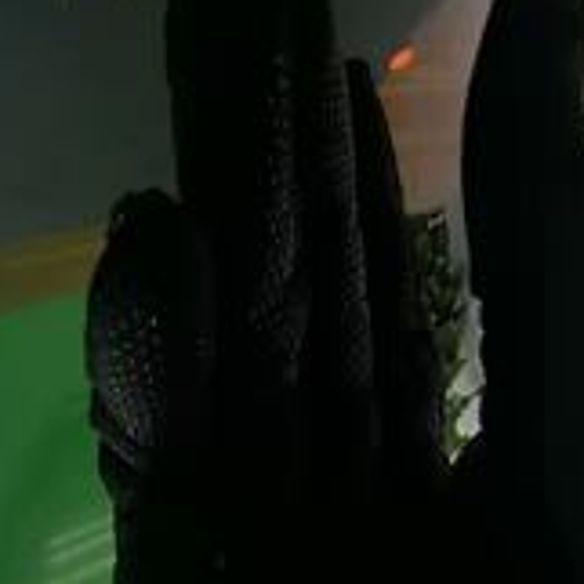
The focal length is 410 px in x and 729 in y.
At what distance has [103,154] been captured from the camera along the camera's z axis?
0.234 m

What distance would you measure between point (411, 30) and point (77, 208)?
21.2 centimetres

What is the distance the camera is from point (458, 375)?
291.8cm

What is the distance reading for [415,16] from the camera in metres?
0.207

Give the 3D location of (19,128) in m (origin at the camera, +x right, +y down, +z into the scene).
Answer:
(-0.125, -0.042, 0.197)

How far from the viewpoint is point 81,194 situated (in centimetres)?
25.8

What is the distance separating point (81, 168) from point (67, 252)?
0.090 meters

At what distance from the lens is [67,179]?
9.45 inches

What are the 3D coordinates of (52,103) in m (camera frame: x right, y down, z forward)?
(-0.107, -0.047, 0.192)

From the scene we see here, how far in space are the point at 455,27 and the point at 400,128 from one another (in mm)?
84

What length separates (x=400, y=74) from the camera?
24.6 centimetres

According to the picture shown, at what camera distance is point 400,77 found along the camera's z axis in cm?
25.1

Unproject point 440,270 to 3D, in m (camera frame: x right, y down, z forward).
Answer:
(1.079, -0.088, 2.911)

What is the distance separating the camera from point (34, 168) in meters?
0.223

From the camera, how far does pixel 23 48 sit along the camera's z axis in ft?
0.540
